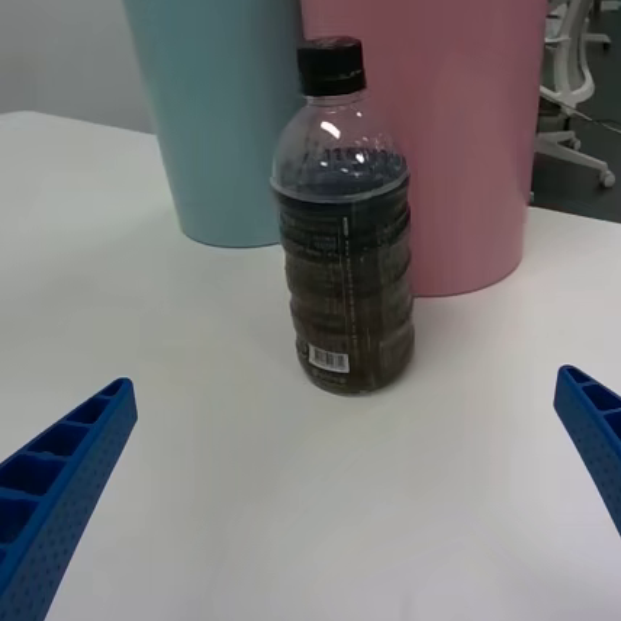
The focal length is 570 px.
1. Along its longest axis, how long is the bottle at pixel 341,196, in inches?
roughly 7 in
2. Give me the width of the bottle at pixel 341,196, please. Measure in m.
roughly 0.06 m
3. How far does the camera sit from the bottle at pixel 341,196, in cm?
roughly 26 cm
